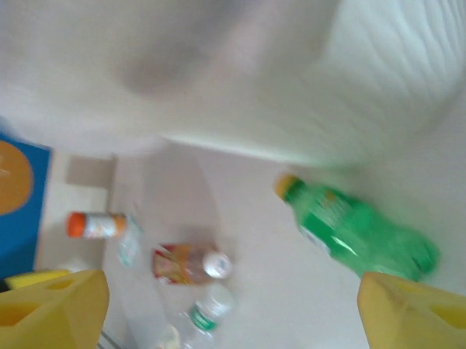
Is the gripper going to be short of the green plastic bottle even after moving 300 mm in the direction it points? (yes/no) no
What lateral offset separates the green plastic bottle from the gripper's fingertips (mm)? right: 90 mm
